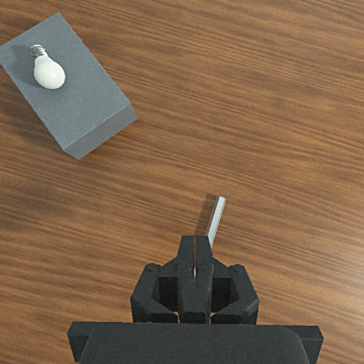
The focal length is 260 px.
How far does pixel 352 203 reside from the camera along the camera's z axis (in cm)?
24.5

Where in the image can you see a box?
(80, 94)

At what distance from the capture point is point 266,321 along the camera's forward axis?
22.9 cm

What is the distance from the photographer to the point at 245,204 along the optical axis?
244 millimetres

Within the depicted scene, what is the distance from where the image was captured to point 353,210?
244mm

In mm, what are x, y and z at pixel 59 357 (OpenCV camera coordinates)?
(-102, 145, 225)

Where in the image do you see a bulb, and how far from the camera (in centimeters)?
[46, 68], 20.1 centimeters

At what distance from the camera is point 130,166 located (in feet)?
0.817

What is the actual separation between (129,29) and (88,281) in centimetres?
25.5

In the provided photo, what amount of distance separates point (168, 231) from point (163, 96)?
134 mm

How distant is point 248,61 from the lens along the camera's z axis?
26.6 centimetres

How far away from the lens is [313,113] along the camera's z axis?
25.8 cm

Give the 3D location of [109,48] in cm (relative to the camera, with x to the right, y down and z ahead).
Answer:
(-7.6, -14.1, 26.8)

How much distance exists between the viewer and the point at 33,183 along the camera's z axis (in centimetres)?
24.6
